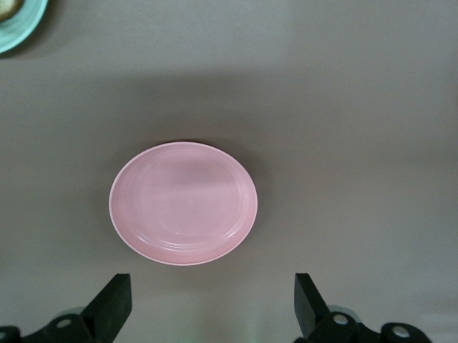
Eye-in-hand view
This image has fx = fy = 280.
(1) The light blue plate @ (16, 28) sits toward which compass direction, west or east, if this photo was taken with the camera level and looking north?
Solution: west
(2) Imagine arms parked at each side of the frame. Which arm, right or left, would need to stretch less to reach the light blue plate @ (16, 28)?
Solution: left
